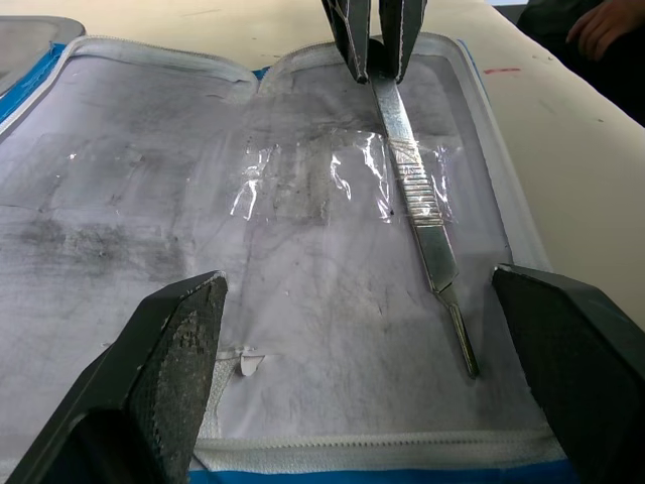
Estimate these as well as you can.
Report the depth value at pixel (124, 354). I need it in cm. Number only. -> 6.0
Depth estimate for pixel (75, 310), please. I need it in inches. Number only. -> 3.7
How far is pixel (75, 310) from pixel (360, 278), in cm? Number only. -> 7.0
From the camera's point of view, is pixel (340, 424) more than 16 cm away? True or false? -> False.
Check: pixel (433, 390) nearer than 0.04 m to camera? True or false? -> False.
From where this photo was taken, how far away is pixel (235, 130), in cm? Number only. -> 14.2
